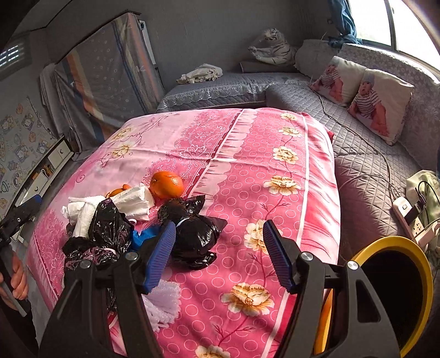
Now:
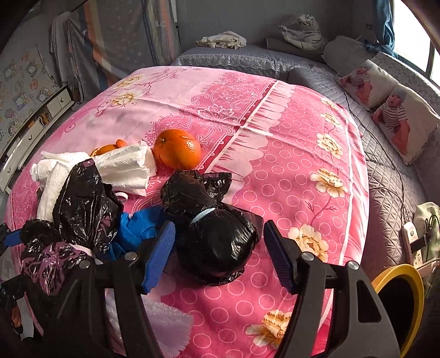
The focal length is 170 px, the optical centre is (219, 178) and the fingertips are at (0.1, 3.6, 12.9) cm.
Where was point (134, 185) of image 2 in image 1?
[140, 213]
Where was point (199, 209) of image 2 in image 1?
[180, 219]
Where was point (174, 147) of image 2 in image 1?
[163, 184]
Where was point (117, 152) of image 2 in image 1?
[125, 192]
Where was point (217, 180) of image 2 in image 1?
[195, 201]
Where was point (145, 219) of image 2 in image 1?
[149, 234]
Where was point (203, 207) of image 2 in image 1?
[182, 217]
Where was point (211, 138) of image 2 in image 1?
[190, 172]
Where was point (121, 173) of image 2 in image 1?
[130, 206]
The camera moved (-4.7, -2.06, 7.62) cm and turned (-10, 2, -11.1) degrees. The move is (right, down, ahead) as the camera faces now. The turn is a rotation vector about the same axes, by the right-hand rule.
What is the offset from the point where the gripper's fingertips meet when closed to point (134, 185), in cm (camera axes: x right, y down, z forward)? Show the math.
Match in image 1: (140, 213)
Lens distortion: too large to triangulate
Estimated depth ~ 16.9 cm
Right of the camera ~ -9.4 cm
Down from the camera ~ 0.7 cm
From the fingertips = (right, down, depth) - fingertips = (-9.4, 0.7, 16.9) - (0.1, 3.6, 12.9) = (-9.5, -2.9, 4.0) cm
Would closing now pinch that exact spot? no
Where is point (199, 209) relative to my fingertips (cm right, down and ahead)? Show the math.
Match in image 1: (180, 219)
Lens distortion: too large to triangulate
Estimated depth ~ 13.5 cm
Right of the camera = (x - centre x) * depth / focal length = (199 - 219) * 13.5 / 170 = -1.6 cm
Down from the camera = (y - centre y) * depth / focal length = (209 - 178) * 13.5 / 170 = 2.5 cm
From the fingertips = (right, down, depth) - fingertips = (-1.6, 2.5, 13.5) - (0.1, 3.6, 12.9) = (-1.7, -1.1, 0.6) cm
Would closing now pinch that exact spot? maybe
